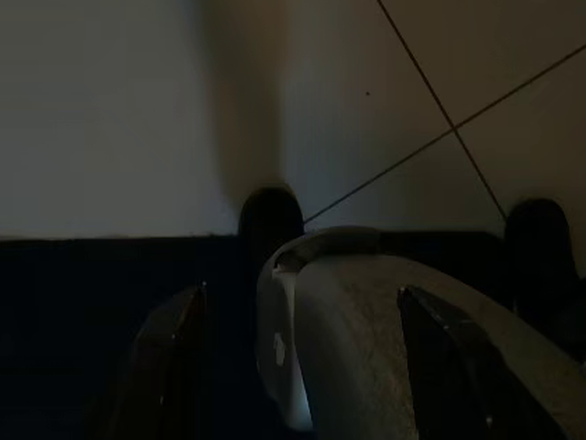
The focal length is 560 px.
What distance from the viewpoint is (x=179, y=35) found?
56.6 centimetres

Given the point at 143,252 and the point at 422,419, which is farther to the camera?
the point at 143,252

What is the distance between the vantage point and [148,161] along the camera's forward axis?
57.8 centimetres

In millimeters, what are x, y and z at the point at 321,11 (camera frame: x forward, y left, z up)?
(587, -29, 215)

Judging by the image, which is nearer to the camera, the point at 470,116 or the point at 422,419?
the point at 422,419

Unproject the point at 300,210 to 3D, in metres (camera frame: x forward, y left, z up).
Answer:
(0.604, -0.008, 0.010)

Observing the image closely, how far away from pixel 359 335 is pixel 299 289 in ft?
0.254

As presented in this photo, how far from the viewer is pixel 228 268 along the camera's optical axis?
601 millimetres

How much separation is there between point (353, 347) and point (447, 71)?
51.3cm

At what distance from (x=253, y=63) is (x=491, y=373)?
1.758ft

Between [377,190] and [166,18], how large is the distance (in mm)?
283

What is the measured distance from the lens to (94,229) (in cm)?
58.2

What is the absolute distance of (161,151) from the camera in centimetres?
57.9

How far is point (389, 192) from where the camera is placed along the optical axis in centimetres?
62.1

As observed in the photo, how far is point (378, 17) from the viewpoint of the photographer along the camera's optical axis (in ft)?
1.951

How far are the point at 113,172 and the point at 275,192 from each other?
0.559 ft

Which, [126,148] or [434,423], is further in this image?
[126,148]

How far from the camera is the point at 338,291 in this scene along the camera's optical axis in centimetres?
19.4

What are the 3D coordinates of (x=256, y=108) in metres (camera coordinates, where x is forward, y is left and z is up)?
(0.587, 0.039, 0.116)

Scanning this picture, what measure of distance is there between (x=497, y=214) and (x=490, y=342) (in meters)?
0.588

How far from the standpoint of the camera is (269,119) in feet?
1.939
